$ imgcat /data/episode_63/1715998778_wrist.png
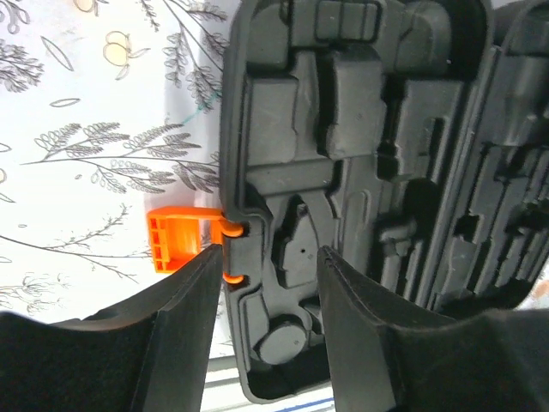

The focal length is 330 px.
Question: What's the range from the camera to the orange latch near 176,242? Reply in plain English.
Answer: Roughly 18.1 centimeters.

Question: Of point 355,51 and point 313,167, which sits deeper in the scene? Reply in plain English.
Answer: Point 313,167 is deeper.

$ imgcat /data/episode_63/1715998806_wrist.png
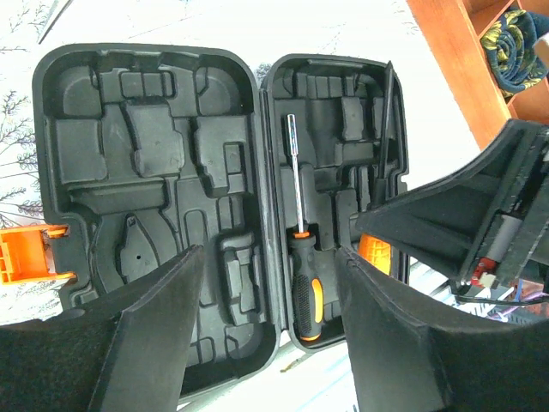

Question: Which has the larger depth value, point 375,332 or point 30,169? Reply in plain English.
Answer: I think point 30,169.

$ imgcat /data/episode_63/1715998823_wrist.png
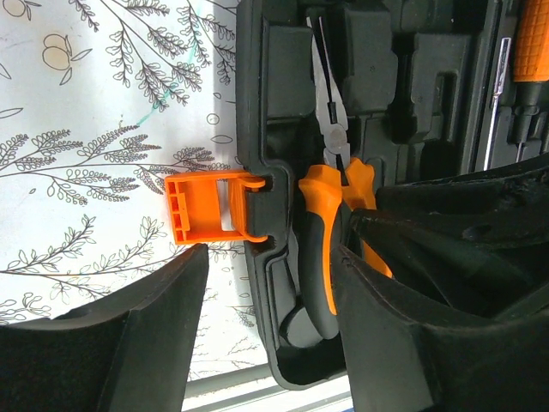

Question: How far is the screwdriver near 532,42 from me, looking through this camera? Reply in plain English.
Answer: Estimated at 21.3 centimeters.

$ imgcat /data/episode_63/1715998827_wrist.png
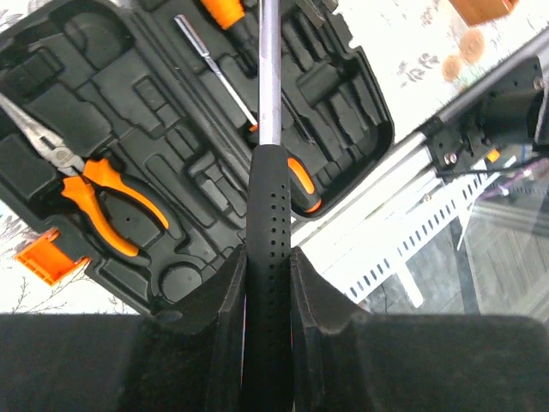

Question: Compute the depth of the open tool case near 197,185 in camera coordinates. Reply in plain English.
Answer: 28.0 centimeters.

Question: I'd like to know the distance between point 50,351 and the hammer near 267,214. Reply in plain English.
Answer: About 9.5 centimeters.

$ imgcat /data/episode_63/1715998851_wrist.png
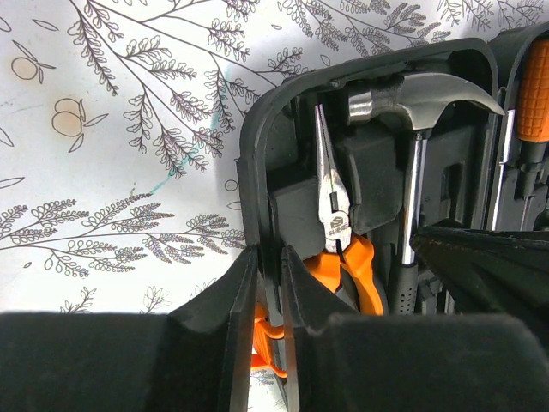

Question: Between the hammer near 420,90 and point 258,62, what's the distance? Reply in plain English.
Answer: About 7.3 centimeters.

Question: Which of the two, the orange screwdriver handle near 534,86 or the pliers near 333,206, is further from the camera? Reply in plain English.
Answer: That would be the orange screwdriver handle.

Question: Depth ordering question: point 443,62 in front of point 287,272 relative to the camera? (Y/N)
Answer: N

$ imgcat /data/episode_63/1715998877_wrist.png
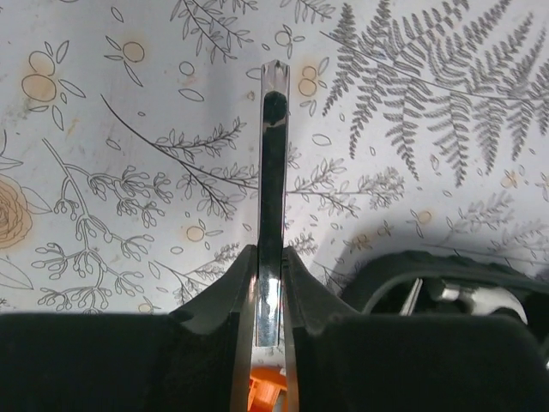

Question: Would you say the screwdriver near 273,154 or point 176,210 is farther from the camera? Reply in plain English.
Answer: The more distant is point 176,210.

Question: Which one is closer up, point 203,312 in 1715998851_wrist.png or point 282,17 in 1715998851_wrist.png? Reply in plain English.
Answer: Pretty sure it's point 203,312 in 1715998851_wrist.png.

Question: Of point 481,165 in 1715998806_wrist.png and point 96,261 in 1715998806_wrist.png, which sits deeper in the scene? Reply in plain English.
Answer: I think point 96,261 in 1715998806_wrist.png.

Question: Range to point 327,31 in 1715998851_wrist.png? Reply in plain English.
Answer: 15.4 centimeters from the camera.

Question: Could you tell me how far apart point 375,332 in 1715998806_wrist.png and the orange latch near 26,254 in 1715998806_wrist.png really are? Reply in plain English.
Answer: They're about 22.4 centimeters apart.

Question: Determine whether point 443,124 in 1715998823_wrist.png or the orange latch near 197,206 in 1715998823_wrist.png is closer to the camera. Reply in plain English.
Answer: It looks like the orange latch near 197,206 in 1715998823_wrist.png is nearer.

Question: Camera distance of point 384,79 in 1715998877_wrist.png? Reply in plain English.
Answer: I'd estimate 16.4 centimeters.

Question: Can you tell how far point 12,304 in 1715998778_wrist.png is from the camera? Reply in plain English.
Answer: About 16.4 centimeters from the camera.

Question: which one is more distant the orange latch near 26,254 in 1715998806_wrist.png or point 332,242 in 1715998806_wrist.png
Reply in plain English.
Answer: Point 332,242 in 1715998806_wrist.png sits farther back.

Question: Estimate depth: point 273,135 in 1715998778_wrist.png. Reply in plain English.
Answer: I'd say 15.2 centimeters.

